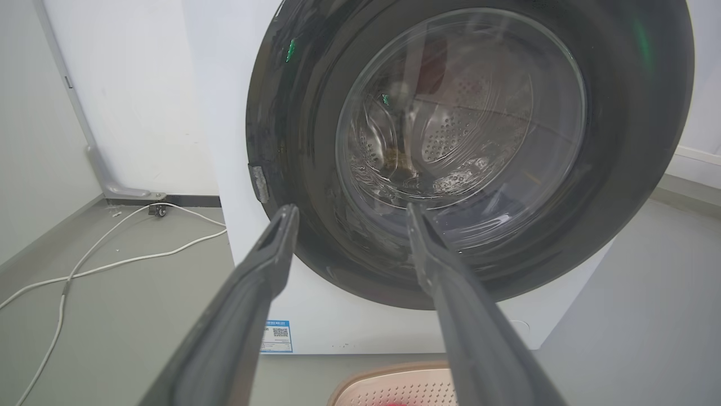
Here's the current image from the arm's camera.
Question: Could you estimate how far the spot at pixel <246, 56> is from the camera in mm?
Answer: 285 millimeters

Question: What's the camera's distance to the spot at pixel <548, 312> in mm?
Answer: 536 millimeters

Question: From this vantage point, how far off is the spot at pixel <435, 101> in mm?
Answer: 357 millimeters

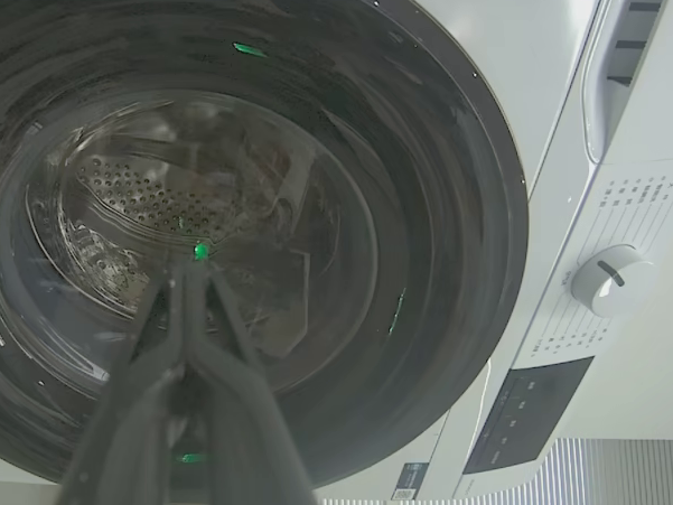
Question: Could you estimate how far the spot at pixel <335, 255> is from the camera in mm?
Answer: 445 millimeters

Question: What's the camera's distance to the spot at pixel <173, 160> in mm?
Answer: 407 millimeters

Question: From this vantage point, how far off is the spot at pixel <606, 200> in mm?
Answer: 459 millimeters

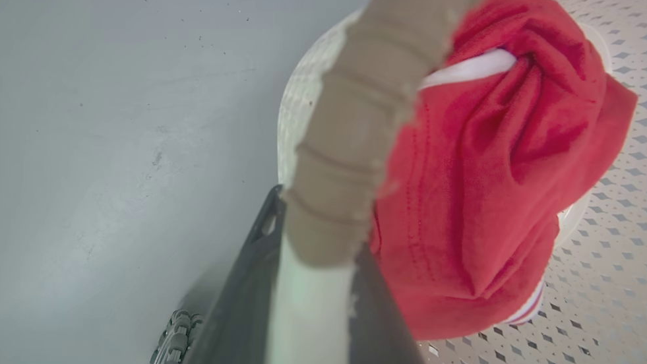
Question: Could you estimate how far the spot at pixel <502, 64> is from the camera in mm?
Answer: 130 millimeters

Question: What's the camera's distance to the spot at pixel <562, 155> in mm?
Answer: 130 millimeters

Question: From this vantage point, how far off is the spot at pixel <452, 215> in mm?
Answer: 136 millimeters

